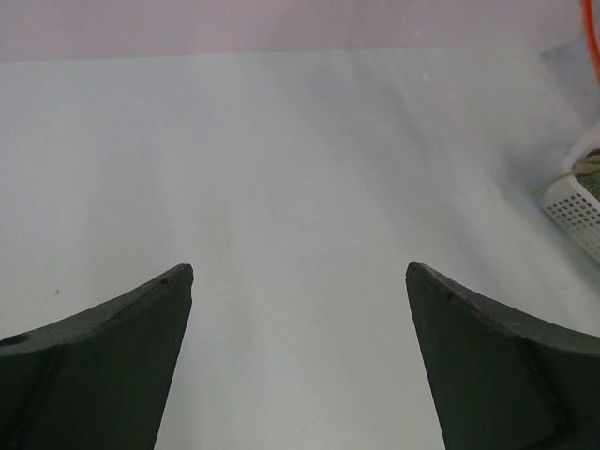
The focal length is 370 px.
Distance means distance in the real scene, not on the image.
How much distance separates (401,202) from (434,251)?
9.2 centimetres

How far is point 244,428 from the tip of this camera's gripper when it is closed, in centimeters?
35.2

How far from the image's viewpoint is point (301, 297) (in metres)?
0.496

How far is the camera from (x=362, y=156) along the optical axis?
2.002 ft

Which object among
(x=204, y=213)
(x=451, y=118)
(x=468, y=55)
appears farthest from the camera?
(x=468, y=55)

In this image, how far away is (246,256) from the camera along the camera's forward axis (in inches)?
19.80

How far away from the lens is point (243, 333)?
0.463 m

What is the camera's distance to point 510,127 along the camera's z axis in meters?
0.712

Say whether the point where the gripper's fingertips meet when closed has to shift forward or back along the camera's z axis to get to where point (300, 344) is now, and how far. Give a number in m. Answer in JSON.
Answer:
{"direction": "forward", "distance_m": 0.322}

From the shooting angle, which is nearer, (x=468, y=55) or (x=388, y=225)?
(x=388, y=225)

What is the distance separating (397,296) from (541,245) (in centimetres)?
29.2

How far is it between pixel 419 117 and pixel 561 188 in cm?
26.0

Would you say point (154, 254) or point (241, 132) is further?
point (241, 132)

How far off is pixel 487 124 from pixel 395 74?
8.02 inches

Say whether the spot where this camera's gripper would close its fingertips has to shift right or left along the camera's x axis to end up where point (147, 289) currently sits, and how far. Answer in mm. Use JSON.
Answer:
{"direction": "left", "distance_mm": 45}

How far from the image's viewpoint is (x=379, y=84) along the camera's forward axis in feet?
2.247

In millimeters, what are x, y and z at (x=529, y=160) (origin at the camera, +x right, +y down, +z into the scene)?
(432, -124, 686)

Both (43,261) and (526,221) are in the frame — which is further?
(526,221)

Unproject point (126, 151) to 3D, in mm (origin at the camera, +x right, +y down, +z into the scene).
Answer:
(-250, -108, 525)

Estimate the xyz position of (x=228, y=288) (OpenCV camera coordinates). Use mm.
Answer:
(-95, 80, 481)

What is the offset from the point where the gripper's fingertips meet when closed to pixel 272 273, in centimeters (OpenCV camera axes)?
(-3.7, 4.6, 35.2)

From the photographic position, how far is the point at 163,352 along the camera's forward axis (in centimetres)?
11.8

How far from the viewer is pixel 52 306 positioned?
427 millimetres

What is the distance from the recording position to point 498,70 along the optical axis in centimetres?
77.5

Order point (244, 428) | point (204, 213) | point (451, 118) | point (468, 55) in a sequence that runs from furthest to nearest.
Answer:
point (468, 55) → point (451, 118) → point (204, 213) → point (244, 428)

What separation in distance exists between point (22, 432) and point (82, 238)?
0.462 m

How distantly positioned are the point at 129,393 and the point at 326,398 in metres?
0.402
